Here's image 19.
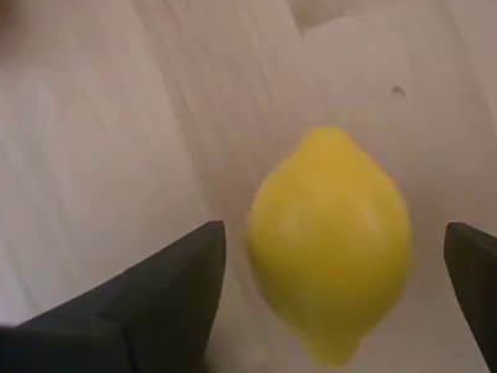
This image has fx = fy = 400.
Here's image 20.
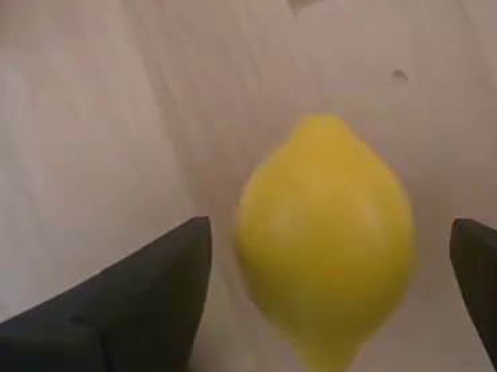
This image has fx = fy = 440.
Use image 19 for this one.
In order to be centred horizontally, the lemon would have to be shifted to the left.
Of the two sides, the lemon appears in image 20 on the right.
